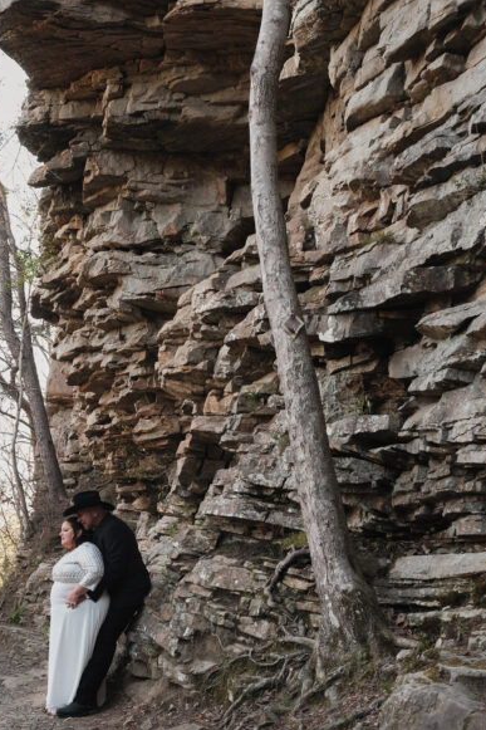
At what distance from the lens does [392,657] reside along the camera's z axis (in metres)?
6.51

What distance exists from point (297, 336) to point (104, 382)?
8700mm

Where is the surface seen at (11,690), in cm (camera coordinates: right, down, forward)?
(-257, 361, 1003)

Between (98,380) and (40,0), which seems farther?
(98,380)

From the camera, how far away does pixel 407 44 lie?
8989 mm

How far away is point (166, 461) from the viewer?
15.7 metres

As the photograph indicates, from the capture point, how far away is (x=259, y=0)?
41.1ft

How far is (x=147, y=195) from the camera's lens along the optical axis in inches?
590

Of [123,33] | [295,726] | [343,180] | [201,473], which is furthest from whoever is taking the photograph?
[123,33]

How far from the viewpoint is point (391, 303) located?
817 cm

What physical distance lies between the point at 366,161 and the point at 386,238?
1087mm

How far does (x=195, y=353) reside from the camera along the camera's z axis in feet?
39.4

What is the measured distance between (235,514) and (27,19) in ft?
28.0

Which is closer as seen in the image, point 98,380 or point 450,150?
point 450,150

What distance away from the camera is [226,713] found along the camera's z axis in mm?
6993

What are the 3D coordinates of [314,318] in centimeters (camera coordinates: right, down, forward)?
(70, -46, 892)

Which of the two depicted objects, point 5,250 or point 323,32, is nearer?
point 323,32

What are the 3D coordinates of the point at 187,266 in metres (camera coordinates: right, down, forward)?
(-0.90, -1.59, 14.60)

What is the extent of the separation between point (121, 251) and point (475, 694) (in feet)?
35.6

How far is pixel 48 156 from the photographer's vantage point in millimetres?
15862

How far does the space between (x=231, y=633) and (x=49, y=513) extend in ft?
36.8

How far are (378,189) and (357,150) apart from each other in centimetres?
62

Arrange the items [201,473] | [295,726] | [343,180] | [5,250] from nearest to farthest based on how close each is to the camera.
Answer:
1. [295,726]
2. [343,180]
3. [201,473]
4. [5,250]
